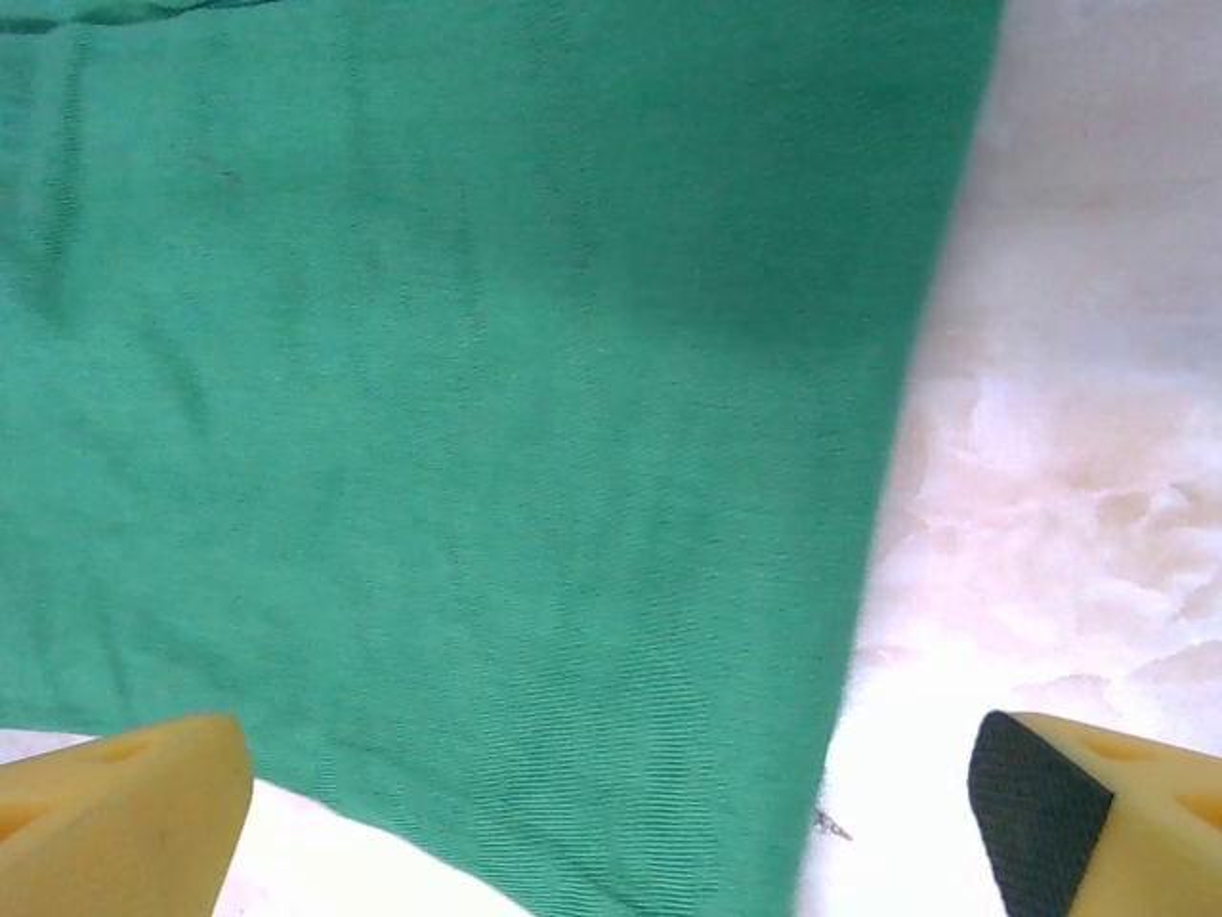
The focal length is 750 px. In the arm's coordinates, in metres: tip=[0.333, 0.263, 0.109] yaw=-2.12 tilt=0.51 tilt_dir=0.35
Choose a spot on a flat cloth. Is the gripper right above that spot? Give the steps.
Flat cloth: pixel (476, 383)
Going straight down, the gripper lands at: (774, 560)
Gap right in the picture: about -0.081 m
Gap up in the picture: about 0.042 m
Picture right, in the arm's axes = (cos(yaw), sin(yaw)) = (cos(-2.12), sin(-2.12)) = (-0.522, -0.853)
Picture up, in the arm's axes = (-sin(yaw), cos(yaw)) = (0.853, -0.522)
Move = gap right * picture right + gap up * picture up = -0.081 * (-0.522, -0.853) + 0.042 * (0.853, -0.522) = (0.078, 0.047) m
Goal = tip + move = (0.333, 0.263) + (0.078, 0.047) = (0.411, 0.310) m
Length of the move = sqrt(0.078^2 + 0.047^2) = 0.091 m
Lined up (within 0.02 m)? 0.091 >= 0.02, so no
